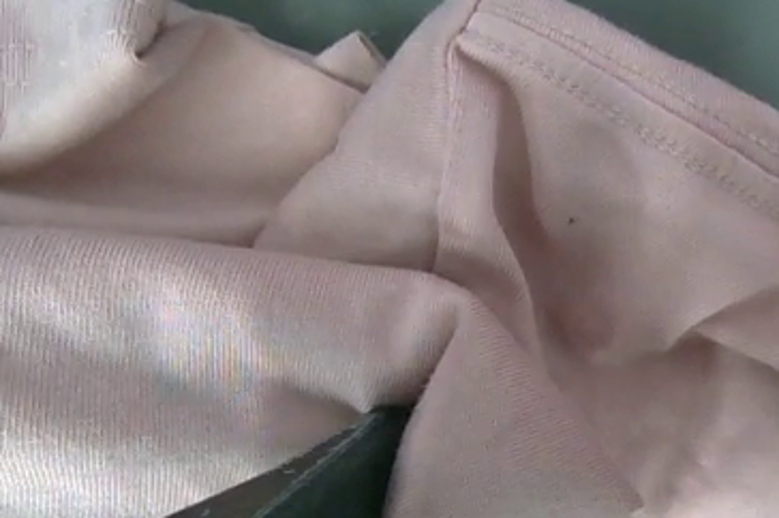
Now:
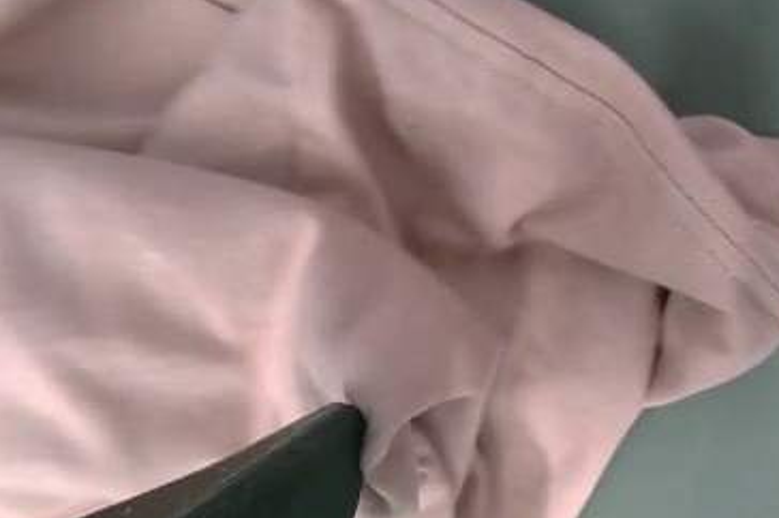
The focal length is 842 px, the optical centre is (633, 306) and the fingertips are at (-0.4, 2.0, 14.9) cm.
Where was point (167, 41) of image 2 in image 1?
[285, 123]
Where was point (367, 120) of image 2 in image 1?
[517, 212]
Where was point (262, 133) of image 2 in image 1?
[397, 227]
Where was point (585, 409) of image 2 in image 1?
out of view
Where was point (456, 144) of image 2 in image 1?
[626, 240]
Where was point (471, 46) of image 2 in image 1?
[656, 128]
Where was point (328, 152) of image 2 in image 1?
[475, 249]
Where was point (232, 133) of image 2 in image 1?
[362, 227]
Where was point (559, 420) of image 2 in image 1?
out of view
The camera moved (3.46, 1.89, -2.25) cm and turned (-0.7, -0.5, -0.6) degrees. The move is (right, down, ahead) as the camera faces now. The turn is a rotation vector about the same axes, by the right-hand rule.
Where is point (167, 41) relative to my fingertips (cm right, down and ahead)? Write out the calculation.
In image 1: (285, 123)
Lens distortion: small
Corrected for the turn = (285, 123) rotated by (0.7, 0.5, 0.6) degrees = (295, 109)
Parallax in x = 295 − 167 = 128 px
Pixels from centre = 295 − 633 = -338 px
Depth = (focal length × move right − pixels from centre × move ahead) / parallax = (842 × 3.46 − (-338) × (-2.25)) / 128 = (2913.32 − 760.5) / 128 = 2152.82 / 128 = 16.8 cm
Right of the camera ≈ -9.4 cm
Down from the camera ≈ -5.4 cm
From the fingertips = (right, down, depth) − fingertips = (-9.4, -5.4, 16.8) − (-0.4, 2.0, 14.9) = (-9.0, -7.4, 1.9) cm
Between the fingers? no
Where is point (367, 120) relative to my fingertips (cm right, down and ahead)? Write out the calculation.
In image 1: (517, 212)
Lens distortion: small
Corrected for the turn = (517, 212) rotated by (0.7, 0.5, 0.6) degrees = (525, 201)
Parallax in x = 525 − 367 = 158 px
Pixels from centre = 525 − 633 = -108 px
Depth = (focal length × move right − pixels from centre × move ahead) / parallax = (842 × 3.46 − (-108) × (-2.25)) / 158 = (2913.32 − 243) / 158 = 2670.32 / 158 = 16.9 cm
Right of the camera = (x − centre x) × depth / focal length = (367 − 633) × 16.9 / 842 = -5.3 cm
Down from the camera = (y − centre y) × depth / focal length = (120 − 306) × 16.9 / 842 = -3.7 cm
From the fingertips = (right, down, depth) − fingertips = (-5.3, -3.7, 16.9) − (-0.4, 2.0, 14.9) = (-4.9, -5.7, 2.0) cm
Between the fingers? no
